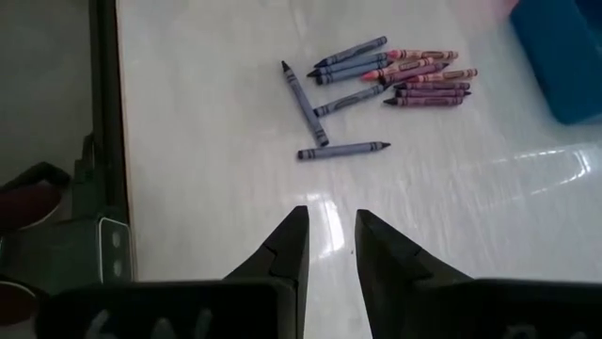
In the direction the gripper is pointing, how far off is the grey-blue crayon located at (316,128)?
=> 6.7 in
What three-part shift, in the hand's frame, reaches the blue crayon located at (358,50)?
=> Right: 1.8 in; up: 2.4 in; forward: 9.8 in
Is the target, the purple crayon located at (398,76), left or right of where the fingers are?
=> Right
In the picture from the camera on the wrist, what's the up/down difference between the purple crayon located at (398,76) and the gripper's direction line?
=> Up: 1.4 in
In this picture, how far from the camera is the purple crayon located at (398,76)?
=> 12.6 in
